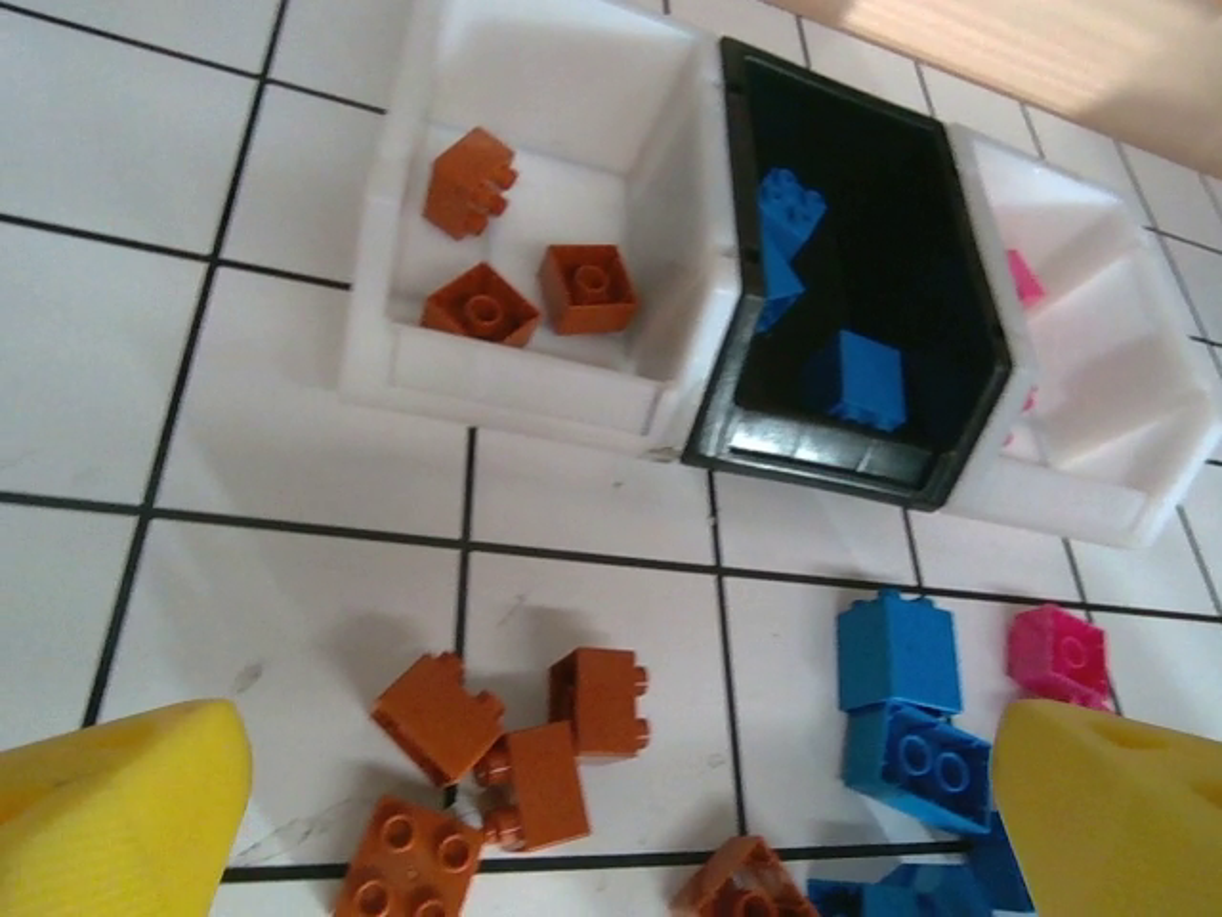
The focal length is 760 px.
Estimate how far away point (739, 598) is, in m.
0.294
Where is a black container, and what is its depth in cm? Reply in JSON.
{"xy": [888, 268], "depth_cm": 35.8}
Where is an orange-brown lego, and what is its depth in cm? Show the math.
Position in the image: (447, 726)
Edges: (402, 677), (481, 755)
Span in pixels = √((481 − 402)² + (755 − 677)²) = 111 px
Real span ≈ 3.0 cm
Distance = focal length × real span / span in pixels = 760 × 3.0 / 111 = 20.5 cm
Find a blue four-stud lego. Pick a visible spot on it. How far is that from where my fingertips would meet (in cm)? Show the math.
Where the fingertips would meet: at (618, 738), depth ≈ 9.4 cm
Blue four-stud lego: at (854, 377), depth ≈ 32.1 cm
Forward = object depth − fingertip depth = 32.1 − 9.4 = 22.7 cm
Right of the fingertips ≈ 10.4 cm
Down from the fingertips ≈ -7.1 cm
Total distance = √(forward² + right² + down²) = √(22.7² + 10.4² + (-7.1)²) = 26.0 cm
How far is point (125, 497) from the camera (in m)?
0.232
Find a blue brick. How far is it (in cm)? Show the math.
Position in the image: (898, 654)
Edges: (837, 652), (955, 652)
Span in pixels = 955 − 837 = 118 px
Real span ≈ 4.3 cm
Distance = focal length × real span / span in pixels = 760 × 4.3 / 118 = 27.7 cm
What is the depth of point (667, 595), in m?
0.284
